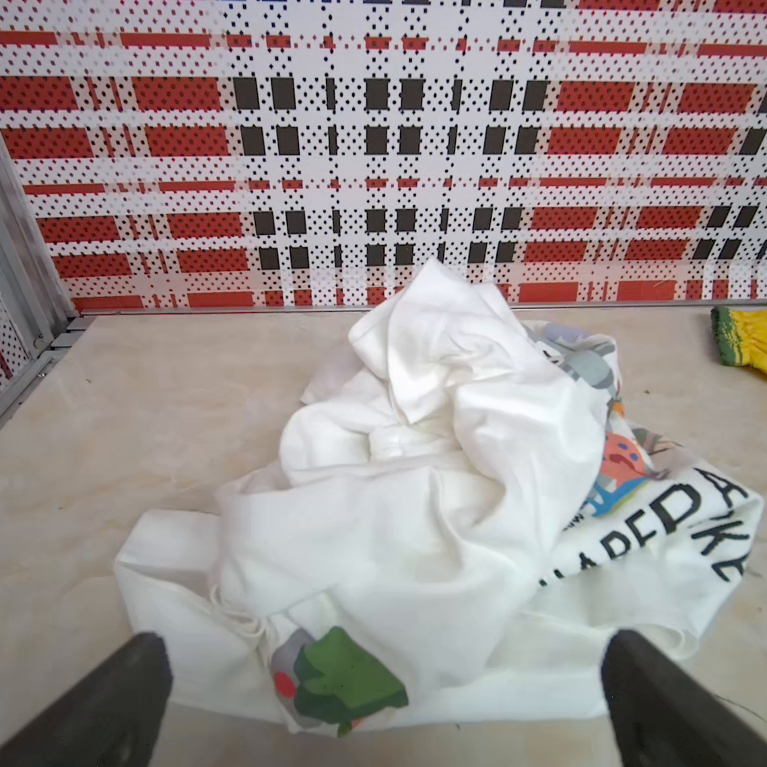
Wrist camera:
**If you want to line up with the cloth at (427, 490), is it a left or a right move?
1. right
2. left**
1

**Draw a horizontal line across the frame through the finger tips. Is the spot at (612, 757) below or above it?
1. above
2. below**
2

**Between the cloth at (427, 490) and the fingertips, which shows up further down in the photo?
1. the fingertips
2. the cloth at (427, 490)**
1

